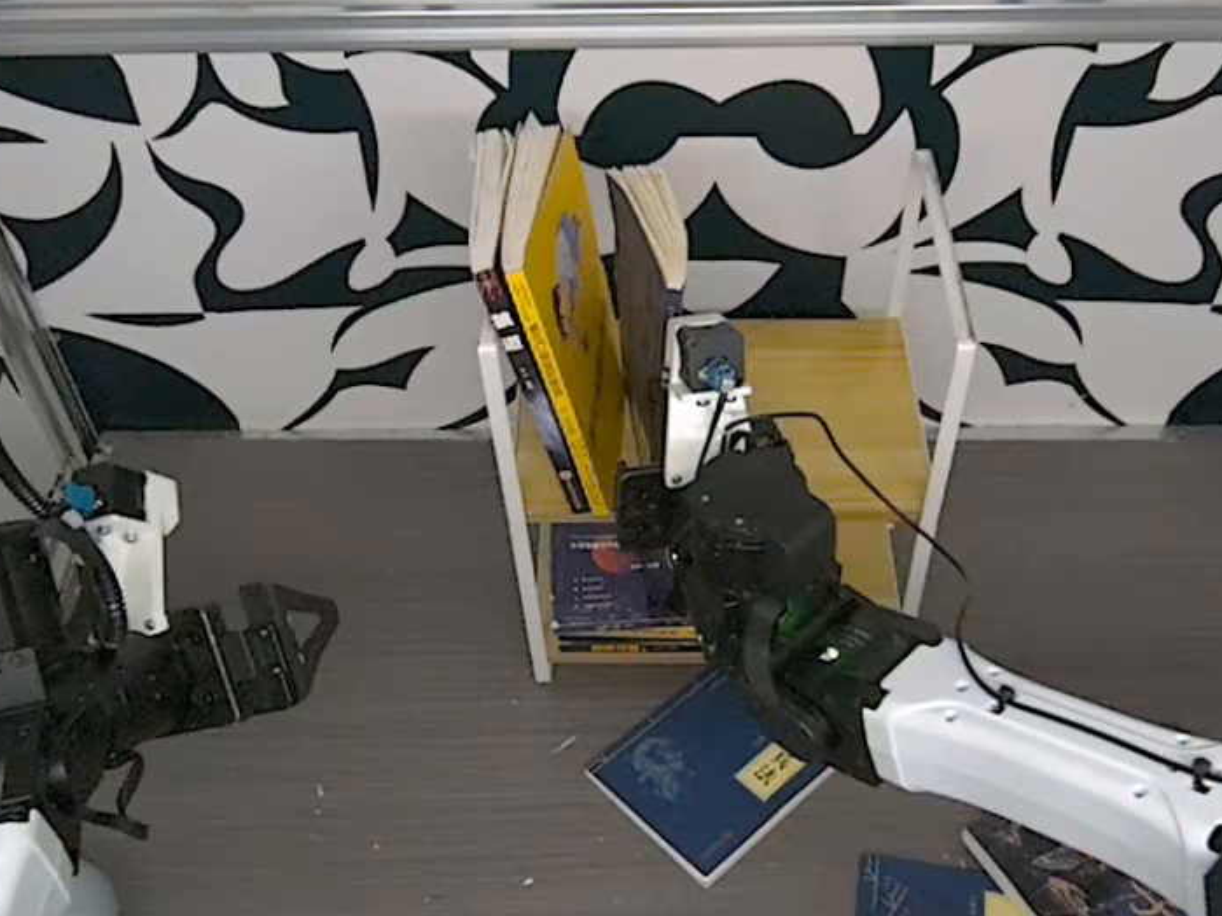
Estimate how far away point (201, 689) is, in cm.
69.2
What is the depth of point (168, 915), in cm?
95.6
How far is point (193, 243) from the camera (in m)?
1.118
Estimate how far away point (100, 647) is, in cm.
67.0
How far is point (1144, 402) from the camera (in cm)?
127.1
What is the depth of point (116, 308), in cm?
117.3
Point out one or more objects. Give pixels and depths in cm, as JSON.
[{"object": "blue book underneath tilted", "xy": [965, 897], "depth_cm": 93.7}]
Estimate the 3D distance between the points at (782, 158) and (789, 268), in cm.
10.5
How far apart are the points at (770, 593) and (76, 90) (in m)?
0.734
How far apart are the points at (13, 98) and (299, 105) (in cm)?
22.2
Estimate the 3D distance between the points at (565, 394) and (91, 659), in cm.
31.7
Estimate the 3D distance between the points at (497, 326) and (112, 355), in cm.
60.9
